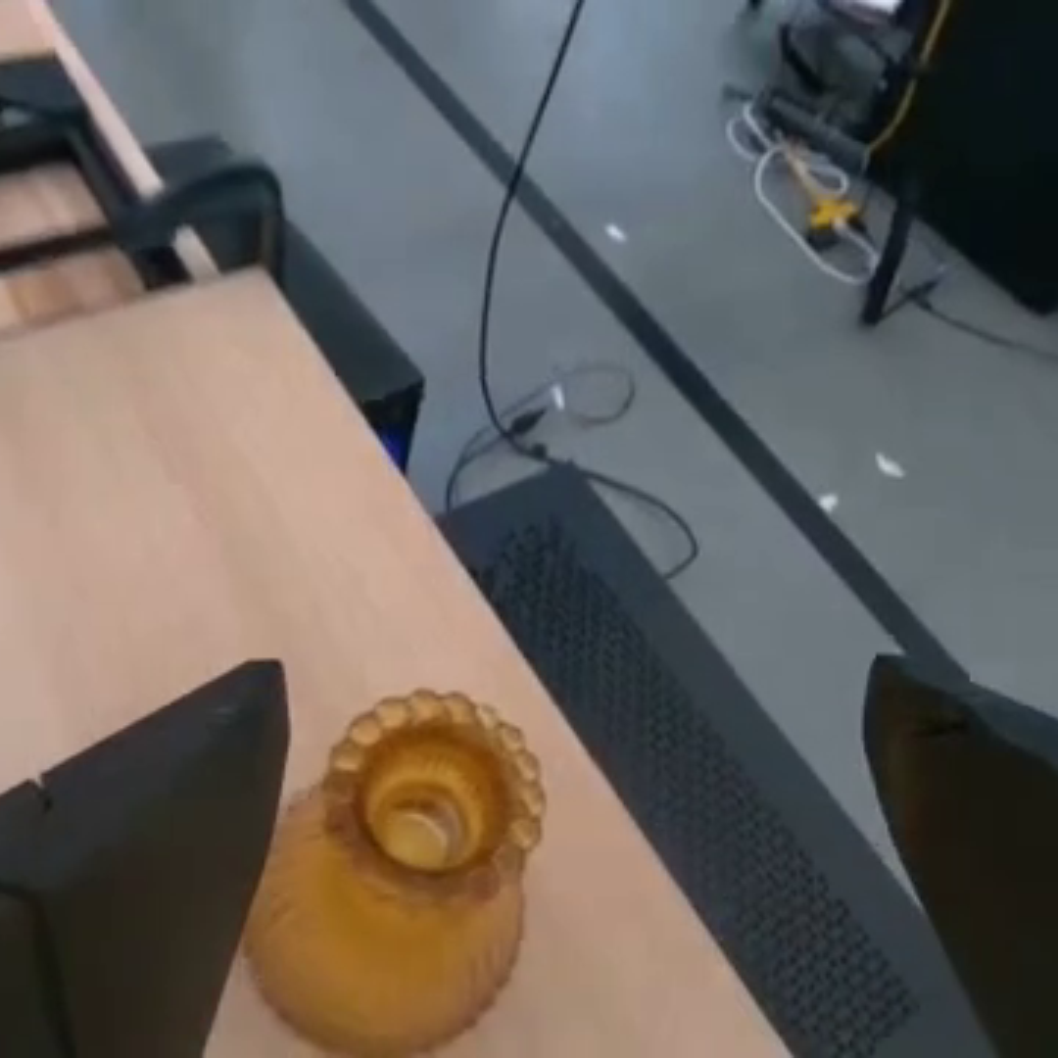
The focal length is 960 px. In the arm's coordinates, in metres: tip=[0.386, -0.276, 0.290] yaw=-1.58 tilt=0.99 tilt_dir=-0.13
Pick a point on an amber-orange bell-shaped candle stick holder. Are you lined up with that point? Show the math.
Amber-orange bell-shaped candle stick holder: pixel (407, 877)
Where the gripper would land if lowered straight down: (473, 883)
Gap right in the image ≈ -0.012 m
Gap up in the image ≈ 0.001 m
Image right, in the arm's axes = (cos(yaw), sin(yaw)) = (cos(-1.58), sin(-1.58)) = (-0.009, -1.000)
Image up, in the arm's axes = (-sin(yaw), cos(yaw)) = (1.000, -0.009)
Move = gap right × image right + gap up × image up = -0.012 × (-0.009, -1.000) + 0.001 × (1.000, -0.009) = (0.001, 0.012) m
Goal = tip + move = (0.386, -0.276) + (0.001, 0.012) = (0.387, -0.264) m
Distance to move = √(0.001² + 0.012²) = 0.012 m
Lined up (within 0.02 m)? 0.012 < 0.02, so yes
